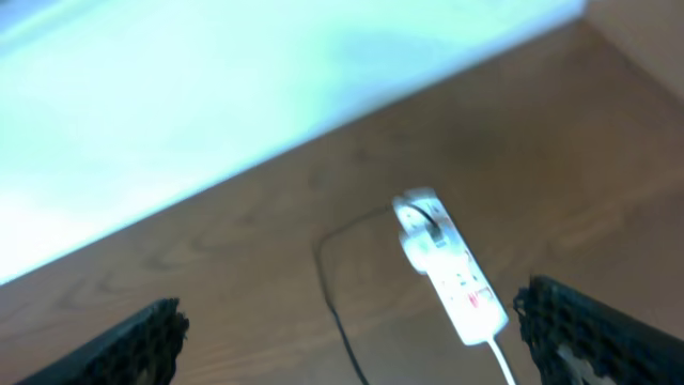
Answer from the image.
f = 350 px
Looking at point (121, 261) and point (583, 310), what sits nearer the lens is point (583, 310).
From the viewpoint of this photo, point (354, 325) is 495 millimetres away.
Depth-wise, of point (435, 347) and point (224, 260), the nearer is point (435, 347).
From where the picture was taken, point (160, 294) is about 600 millimetres away.
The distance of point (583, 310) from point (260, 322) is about 525 millimetres.
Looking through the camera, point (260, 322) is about 533 millimetres away.
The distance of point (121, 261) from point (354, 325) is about 466 millimetres.
